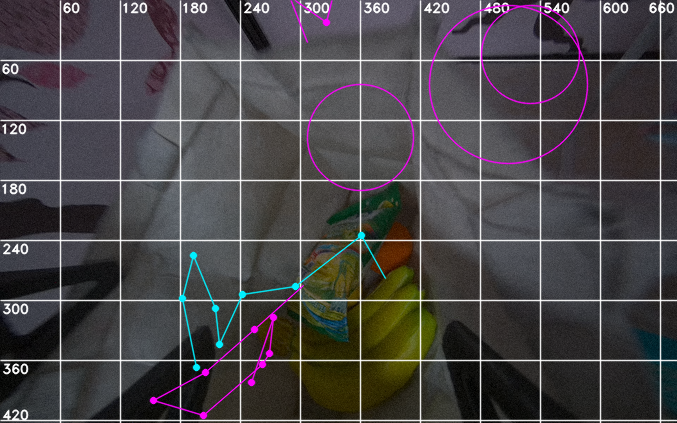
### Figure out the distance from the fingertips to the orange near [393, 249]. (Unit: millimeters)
208 millimetres

